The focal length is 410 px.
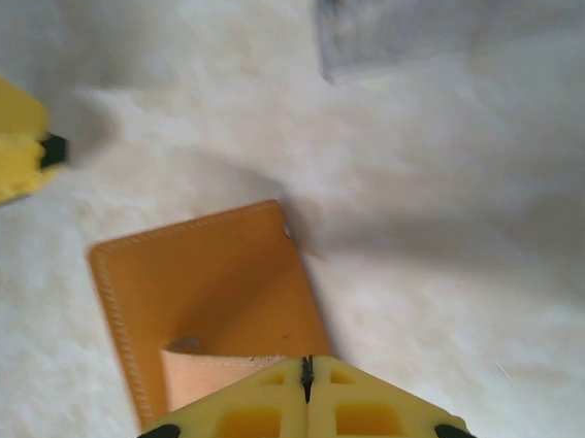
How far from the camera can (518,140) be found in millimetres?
143

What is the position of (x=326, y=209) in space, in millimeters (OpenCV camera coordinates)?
(15, -4, 178)

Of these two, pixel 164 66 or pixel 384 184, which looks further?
pixel 164 66

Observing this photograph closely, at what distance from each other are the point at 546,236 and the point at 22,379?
334 millimetres

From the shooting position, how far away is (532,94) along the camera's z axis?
141mm

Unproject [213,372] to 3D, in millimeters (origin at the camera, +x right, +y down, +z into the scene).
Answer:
(-21, 41, 107)

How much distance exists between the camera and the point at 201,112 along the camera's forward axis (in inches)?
8.46

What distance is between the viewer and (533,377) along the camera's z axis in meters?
0.137

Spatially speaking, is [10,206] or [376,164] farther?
[10,206]

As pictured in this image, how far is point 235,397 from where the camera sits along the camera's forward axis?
0.072 m

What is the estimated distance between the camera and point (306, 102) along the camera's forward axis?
7.27 inches

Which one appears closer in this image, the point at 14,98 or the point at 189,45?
the point at 14,98

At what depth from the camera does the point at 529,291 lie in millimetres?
139

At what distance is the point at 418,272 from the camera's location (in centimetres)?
15.8

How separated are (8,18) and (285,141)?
0.864 feet

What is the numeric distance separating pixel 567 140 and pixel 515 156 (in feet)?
0.055

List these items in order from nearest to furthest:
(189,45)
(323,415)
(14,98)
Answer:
(323,415)
(14,98)
(189,45)

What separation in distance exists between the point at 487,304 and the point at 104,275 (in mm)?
130

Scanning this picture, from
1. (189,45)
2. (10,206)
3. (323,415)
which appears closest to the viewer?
(323,415)

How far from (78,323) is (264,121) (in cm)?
17.7

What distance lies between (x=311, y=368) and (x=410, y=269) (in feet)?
0.291

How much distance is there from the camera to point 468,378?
0.484ft

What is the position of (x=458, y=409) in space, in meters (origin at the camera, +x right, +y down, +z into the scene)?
(0.063, 0.072, 0.149)
